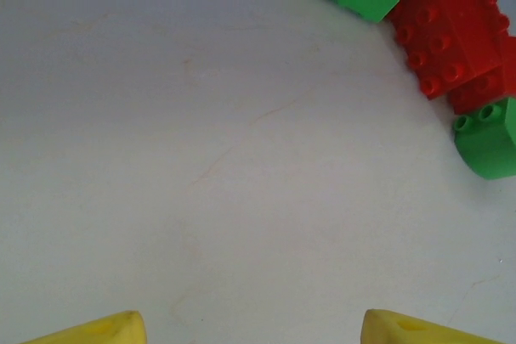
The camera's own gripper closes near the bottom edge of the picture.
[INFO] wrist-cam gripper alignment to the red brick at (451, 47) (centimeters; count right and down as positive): (10.3, -7.1)
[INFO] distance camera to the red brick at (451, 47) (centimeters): 17.0
